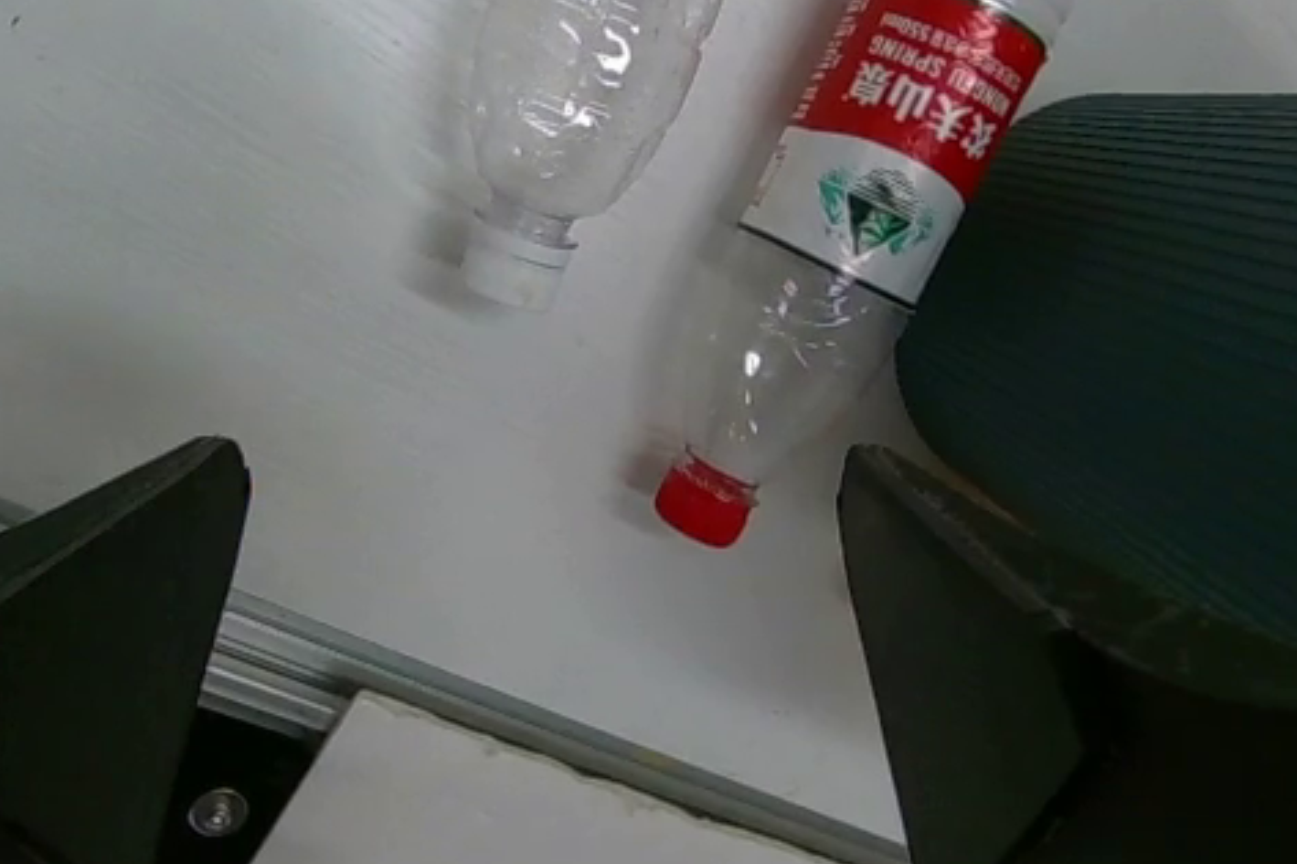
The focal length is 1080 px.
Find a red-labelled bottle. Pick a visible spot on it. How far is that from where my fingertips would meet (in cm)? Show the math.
Where the fingertips would meet: pixel (535, 466), depth ≈ 14.9 cm
Red-labelled bottle: pixel (933, 58), depth ≈ 31.9 cm
Forward = object depth − fingertip depth = 31.9 − 14.9 = 17.0 cm
Right of the fingertips ≈ 11.2 cm
Down from the fingertips ≈ -10.2 cm
Total distance = √(forward² + right² + down²) = √(17.0² + 11.2² + (-10.2)²) = 22.8 cm
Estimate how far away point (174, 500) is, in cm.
12.6
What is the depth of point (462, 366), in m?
0.366
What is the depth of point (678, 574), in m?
0.418
